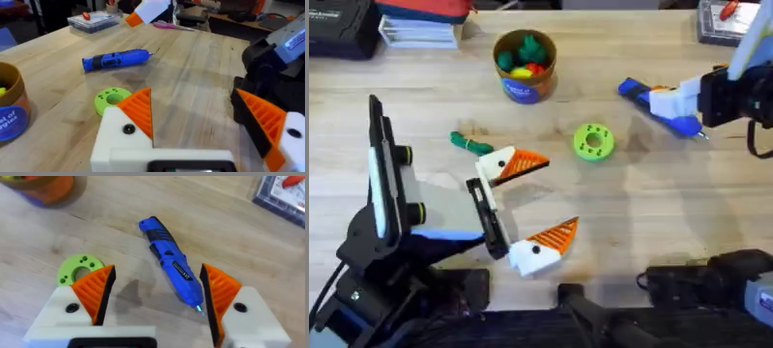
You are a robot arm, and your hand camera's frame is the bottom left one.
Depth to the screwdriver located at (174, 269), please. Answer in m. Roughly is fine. 0.34 meters
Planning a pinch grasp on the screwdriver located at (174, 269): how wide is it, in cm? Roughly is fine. 5 centimeters
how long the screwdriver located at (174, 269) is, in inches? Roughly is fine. 9 inches
